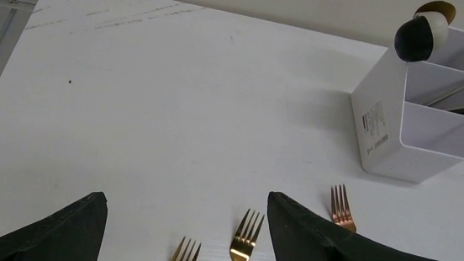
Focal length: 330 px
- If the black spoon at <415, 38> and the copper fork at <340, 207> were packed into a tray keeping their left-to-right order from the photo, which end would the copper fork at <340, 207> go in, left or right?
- left
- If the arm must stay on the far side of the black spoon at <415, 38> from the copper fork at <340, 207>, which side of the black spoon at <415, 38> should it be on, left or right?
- right
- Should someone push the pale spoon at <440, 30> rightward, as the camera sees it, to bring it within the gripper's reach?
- no
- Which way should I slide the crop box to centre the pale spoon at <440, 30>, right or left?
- right
